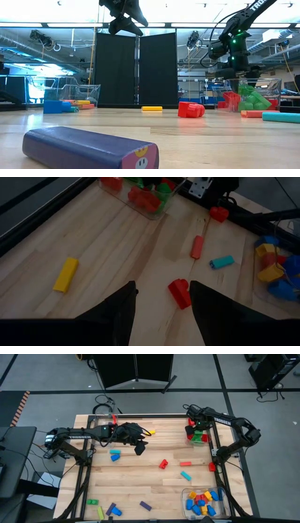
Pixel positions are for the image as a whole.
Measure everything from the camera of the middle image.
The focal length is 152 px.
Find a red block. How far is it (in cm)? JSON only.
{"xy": [180, 292], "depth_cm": 33.5}
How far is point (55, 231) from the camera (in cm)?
37.1
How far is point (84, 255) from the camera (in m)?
0.359
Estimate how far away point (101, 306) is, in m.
0.068
